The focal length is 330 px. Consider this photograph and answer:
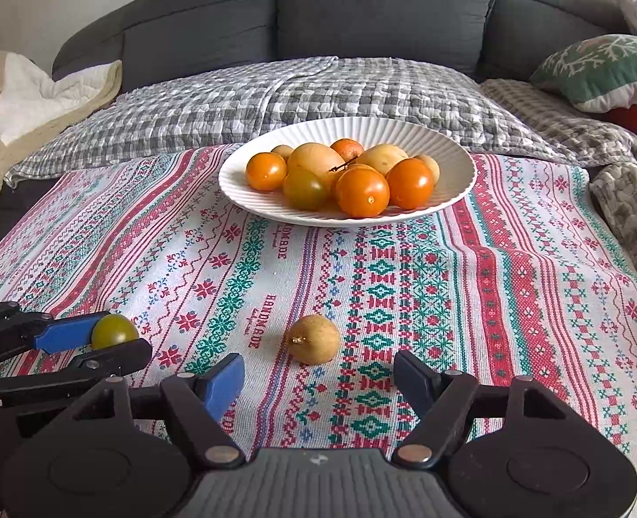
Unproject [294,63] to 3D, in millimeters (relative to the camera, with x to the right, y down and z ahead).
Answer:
(-58, -472, 684)

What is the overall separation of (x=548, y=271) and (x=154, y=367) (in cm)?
25.0

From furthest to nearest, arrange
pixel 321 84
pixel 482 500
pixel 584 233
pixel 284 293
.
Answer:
1. pixel 321 84
2. pixel 584 233
3. pixel 284 293
4. pixel 482 500

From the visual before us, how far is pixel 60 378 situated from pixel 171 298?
0.11m

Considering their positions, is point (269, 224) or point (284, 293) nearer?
point (284, 293)

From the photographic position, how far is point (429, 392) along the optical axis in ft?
0.31

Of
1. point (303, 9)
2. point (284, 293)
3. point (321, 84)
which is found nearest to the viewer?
point (284, 293)

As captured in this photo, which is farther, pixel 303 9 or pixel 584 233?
pixel 303 9

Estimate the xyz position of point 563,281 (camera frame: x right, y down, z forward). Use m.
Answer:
(0.162, 0.012, 0.171)

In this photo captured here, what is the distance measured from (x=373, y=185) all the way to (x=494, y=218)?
0.411 ft

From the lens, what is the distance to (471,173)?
0.22 meters

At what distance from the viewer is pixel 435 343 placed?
161 mm

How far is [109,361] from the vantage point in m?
0.13

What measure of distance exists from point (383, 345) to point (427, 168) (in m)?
0.11

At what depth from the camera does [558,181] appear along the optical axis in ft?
0.85

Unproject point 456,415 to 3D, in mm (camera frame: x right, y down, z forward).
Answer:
(33, 37, 67)

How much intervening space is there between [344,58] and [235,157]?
621 millimetres

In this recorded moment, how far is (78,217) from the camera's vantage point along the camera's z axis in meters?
0.31

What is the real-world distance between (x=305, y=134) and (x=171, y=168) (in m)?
0.17

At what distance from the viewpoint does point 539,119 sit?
0.38 m

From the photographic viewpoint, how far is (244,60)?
0.78m

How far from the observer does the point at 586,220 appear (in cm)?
23.1

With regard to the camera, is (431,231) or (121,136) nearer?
(431,231)
